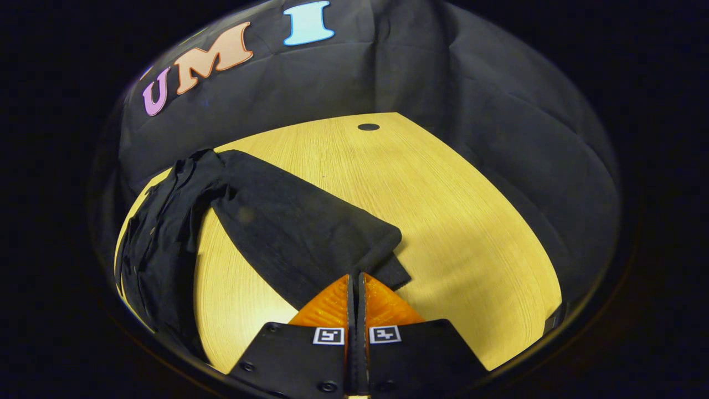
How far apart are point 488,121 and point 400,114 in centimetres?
34.2

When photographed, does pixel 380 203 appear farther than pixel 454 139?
No

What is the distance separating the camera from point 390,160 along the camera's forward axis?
0.986 feet

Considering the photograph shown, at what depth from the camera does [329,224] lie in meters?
0.203

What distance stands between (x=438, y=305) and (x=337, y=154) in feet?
1.035

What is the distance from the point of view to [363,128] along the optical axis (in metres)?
0.414

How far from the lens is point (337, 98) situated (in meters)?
0.473

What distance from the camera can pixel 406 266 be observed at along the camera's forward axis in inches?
6.75

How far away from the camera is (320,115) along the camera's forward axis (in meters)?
0.513

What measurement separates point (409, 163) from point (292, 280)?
26.9 cm

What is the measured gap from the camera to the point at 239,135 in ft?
1.679

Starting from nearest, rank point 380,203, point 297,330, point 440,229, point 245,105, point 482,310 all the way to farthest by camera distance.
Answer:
point 297,330, point 482,310, point 440,229, point 380,203, point 245,105

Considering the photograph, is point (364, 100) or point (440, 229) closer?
point (440, 229)

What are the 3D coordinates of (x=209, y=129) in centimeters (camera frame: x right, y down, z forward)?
(-53.5, -37.7, 45.7)

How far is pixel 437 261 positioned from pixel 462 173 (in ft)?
0.654

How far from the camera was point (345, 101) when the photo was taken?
48.5cm

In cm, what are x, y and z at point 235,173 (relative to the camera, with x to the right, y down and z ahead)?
(-21.7, -9.2, 28.6)

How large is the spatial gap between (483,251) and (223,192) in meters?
0.393

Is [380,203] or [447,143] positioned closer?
[380,203]

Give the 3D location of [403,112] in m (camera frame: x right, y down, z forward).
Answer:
(0.188, -0.418, 0.528)

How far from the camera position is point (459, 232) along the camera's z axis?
19.3 centimetres

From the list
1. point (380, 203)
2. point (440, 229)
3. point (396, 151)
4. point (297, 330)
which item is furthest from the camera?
point (396, 151)

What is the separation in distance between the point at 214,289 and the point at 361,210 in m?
0.208
